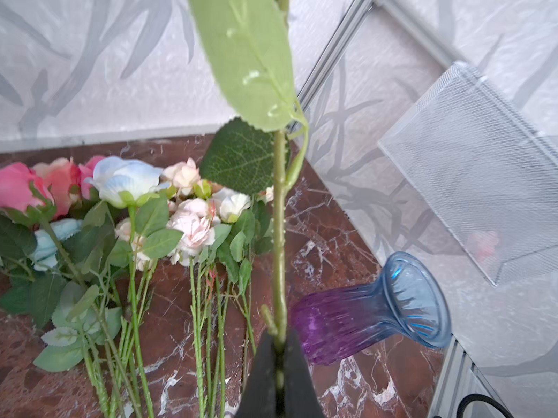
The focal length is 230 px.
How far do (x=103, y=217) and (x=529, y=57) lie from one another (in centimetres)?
71.7

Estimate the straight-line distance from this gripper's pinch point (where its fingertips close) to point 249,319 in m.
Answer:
0.31

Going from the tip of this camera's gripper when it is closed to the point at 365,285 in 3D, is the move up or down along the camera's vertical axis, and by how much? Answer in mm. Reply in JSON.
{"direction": "down", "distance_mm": 47}

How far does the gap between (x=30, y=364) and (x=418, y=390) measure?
0.62m

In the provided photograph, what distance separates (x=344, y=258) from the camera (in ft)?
1.84

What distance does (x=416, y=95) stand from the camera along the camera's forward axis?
1.748ft

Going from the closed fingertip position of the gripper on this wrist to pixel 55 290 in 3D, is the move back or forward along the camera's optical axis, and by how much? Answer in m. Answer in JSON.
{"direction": "forward", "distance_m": 0.154}

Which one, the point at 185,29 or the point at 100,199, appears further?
the point at 185,29

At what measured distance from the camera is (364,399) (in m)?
0.41

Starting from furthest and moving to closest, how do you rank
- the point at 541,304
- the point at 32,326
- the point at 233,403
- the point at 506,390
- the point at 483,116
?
the point at 506,390, the point at 541,304, the point at 483,116, the point at 233,403, the point at 32,326

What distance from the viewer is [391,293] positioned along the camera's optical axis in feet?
0.82

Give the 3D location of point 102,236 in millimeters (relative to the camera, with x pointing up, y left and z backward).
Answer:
(-33, 222, -298)

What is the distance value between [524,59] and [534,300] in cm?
44.1

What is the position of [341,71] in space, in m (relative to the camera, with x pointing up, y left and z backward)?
(0.347, -0.170, -0.631)

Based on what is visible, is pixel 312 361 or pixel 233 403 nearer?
pixel 233 403

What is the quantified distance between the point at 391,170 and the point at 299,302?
408 mm

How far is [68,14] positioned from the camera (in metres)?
0.30

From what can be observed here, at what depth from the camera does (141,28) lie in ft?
1.16

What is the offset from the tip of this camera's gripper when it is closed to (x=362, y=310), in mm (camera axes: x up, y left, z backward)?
(-72, -107, -206)

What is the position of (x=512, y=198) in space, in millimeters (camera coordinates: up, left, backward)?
(19, -454, -448)

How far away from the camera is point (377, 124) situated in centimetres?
60.4

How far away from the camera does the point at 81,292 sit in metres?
0.27

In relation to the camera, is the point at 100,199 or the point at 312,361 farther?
the point at 312,361

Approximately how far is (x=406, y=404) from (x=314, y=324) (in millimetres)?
275

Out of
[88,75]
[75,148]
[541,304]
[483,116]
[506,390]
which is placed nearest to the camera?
[88,75]

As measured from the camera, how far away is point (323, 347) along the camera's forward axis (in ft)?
1.16

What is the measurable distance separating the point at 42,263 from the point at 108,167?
120 mm
